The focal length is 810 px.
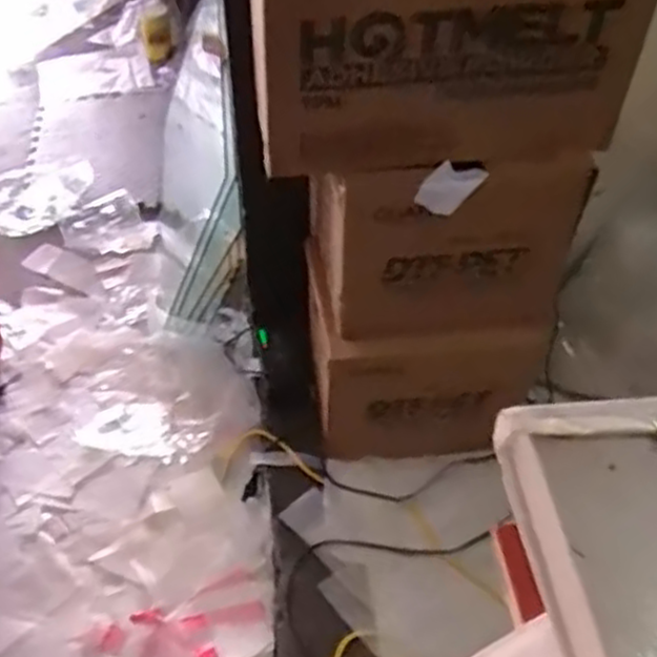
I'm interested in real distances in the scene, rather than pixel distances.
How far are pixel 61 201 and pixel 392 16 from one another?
1528mm

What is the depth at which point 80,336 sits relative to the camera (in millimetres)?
1975

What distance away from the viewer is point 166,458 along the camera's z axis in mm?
1717

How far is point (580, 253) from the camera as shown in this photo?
186.1 centimetres

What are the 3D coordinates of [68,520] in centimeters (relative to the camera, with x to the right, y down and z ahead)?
(-52.8, 39.1, 161.9)

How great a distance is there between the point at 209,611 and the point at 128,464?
0.37 metres

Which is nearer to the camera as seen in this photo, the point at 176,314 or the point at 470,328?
the point at 470,328

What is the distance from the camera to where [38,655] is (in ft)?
4.72

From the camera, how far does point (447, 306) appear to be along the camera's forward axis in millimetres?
1420

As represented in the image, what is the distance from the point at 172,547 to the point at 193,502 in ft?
0.34

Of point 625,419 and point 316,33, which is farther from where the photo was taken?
point 316,33

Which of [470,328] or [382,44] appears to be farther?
[470,328]

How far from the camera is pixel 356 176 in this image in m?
1.28

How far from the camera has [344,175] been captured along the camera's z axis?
1262 millimetres

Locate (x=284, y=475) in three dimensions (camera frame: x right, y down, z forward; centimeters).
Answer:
(-9.0, 29.8, 165.0)

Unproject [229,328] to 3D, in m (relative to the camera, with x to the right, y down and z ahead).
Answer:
(-0.249, 0.000, 2.022)

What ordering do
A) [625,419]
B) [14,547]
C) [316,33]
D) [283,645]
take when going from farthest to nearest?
[14,547] → [283,645] → [316,33] → [625,419]

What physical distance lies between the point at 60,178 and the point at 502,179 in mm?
1515

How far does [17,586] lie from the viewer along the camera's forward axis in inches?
60.15

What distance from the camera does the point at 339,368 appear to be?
4.871ft

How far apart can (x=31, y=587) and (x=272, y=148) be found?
3.159ft

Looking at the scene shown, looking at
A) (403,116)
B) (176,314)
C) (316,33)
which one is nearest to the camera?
(316,33)

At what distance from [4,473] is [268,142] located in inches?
37.87
